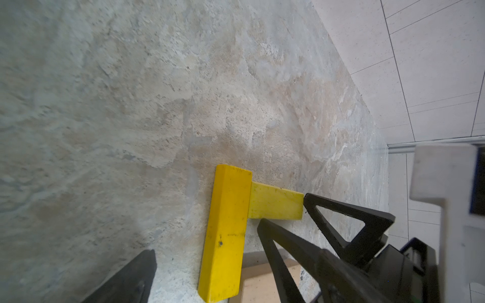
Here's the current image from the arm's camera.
How far is the long yellow bar at (219, 278) from my fingertips?
Answer: 3.7 cm.
